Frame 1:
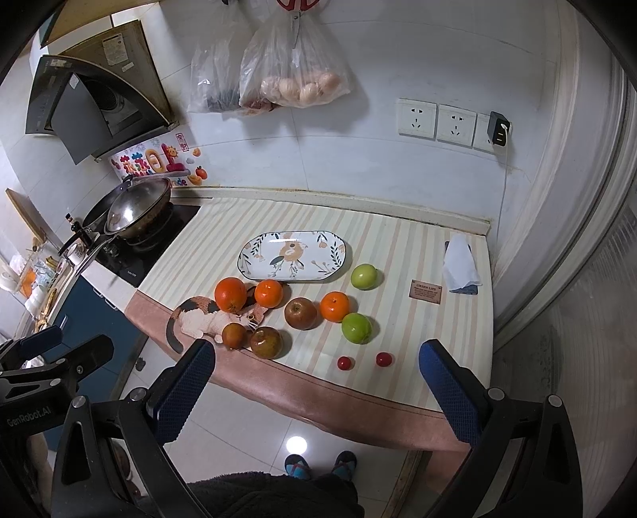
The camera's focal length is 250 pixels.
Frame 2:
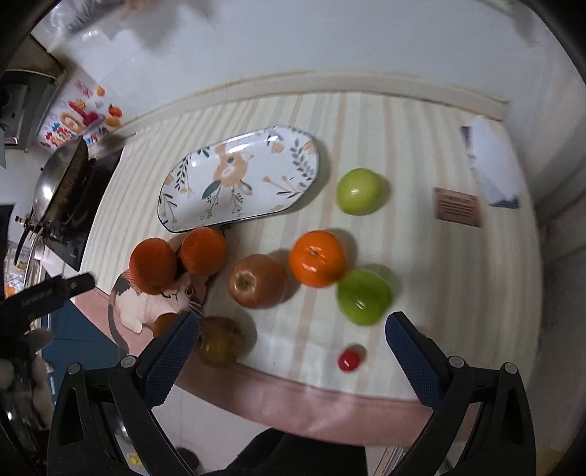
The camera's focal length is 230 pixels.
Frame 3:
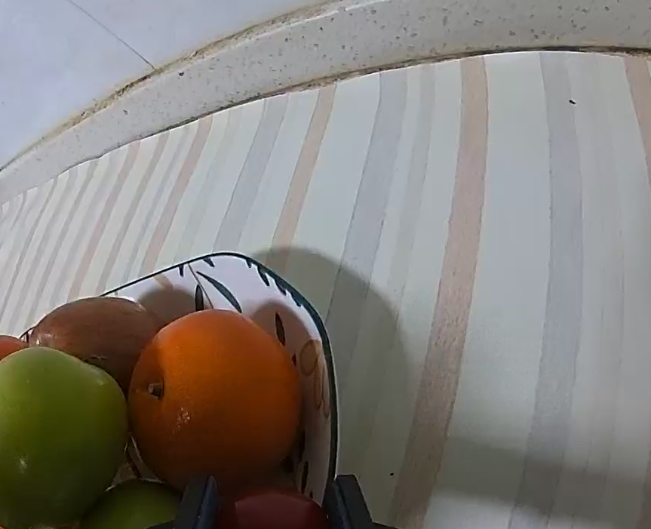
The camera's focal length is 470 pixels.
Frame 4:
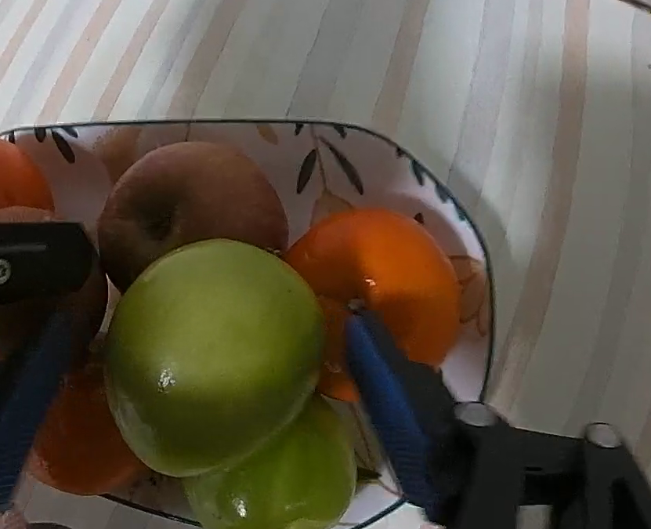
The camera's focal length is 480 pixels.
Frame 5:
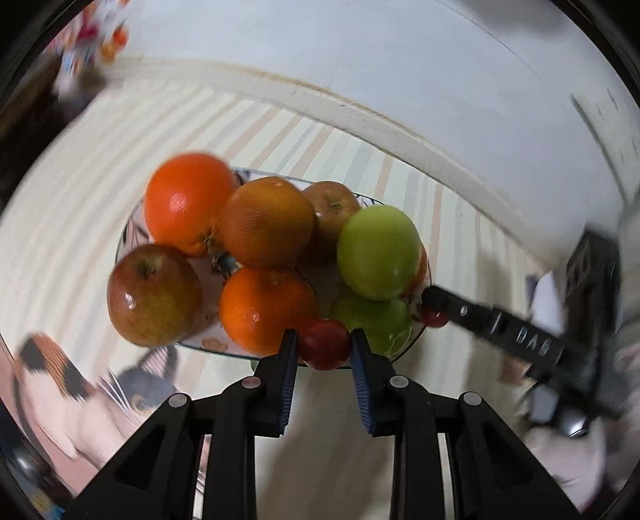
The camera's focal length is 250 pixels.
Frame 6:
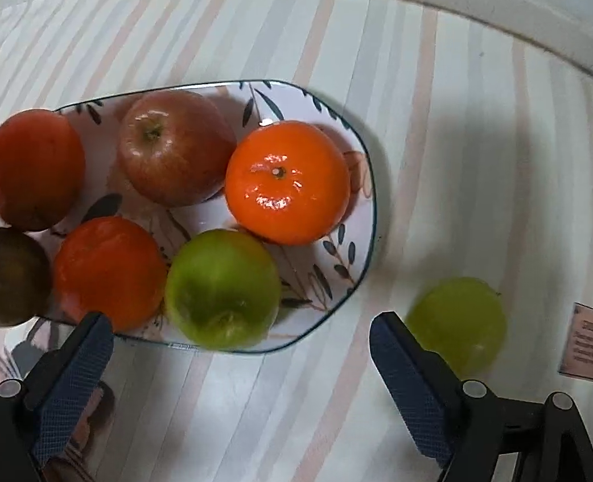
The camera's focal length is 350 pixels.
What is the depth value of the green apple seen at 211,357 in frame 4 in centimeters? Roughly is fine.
about 10 centimeters
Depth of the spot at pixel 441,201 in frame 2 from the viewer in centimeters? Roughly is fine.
about 25 centimeters
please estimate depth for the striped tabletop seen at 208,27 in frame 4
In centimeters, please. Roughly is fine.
about 22 centimeters
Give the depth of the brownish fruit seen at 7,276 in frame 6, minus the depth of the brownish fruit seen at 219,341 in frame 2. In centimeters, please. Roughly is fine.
-8 centimeters
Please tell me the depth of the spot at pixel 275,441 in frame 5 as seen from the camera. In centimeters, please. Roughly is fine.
about 16 centimeters
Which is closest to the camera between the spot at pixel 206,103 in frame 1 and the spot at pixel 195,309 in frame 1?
the spot at pixel 206,103 in frame 1
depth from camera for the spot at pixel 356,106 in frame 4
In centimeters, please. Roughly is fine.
about 21 centimeters
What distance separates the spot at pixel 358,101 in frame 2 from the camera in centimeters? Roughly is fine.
about 33 centimeters
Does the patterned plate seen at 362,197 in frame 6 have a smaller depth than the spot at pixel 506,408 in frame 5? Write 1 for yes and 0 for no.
1
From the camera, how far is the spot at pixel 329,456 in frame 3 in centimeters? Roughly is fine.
about 12 centimeters
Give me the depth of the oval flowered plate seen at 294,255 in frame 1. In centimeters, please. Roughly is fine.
about 62 centimeters
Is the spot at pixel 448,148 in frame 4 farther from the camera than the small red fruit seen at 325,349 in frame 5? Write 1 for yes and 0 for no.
1
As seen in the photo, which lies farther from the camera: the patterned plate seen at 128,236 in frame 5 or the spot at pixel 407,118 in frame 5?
the spot at pixel 407,118 in frame 5
